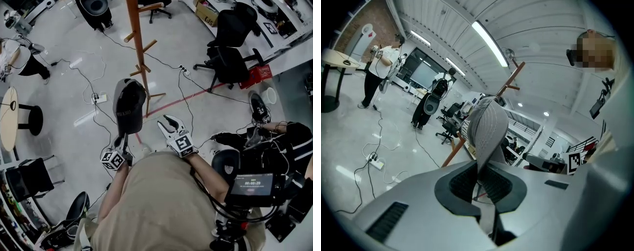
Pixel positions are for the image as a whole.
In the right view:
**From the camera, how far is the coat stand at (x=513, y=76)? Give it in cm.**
46.5 cm, roughly.

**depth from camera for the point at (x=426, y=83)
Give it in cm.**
Estimated at 387.4 cm.

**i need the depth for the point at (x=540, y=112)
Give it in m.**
The point at (x=540, y=112) sits about 2.536 m away.

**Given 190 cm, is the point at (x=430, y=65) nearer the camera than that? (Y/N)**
N

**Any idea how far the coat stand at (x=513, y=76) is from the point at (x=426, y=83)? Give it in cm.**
It comes to 543.6 cm.

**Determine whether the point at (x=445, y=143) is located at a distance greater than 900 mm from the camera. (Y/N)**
Y

